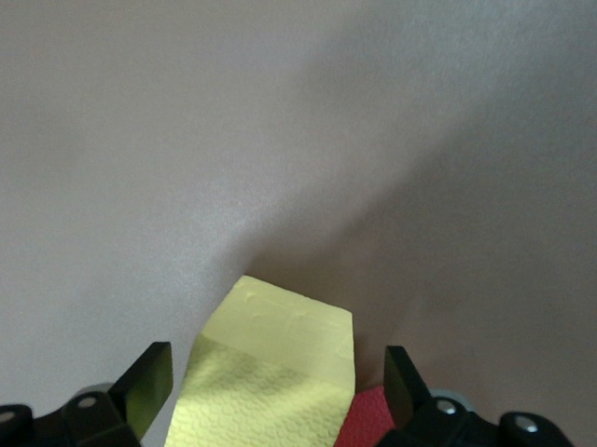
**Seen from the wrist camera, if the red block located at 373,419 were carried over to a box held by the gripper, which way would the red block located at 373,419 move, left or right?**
left

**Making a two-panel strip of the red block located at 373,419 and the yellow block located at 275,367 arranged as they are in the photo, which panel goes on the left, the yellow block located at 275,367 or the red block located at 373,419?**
the yellow block

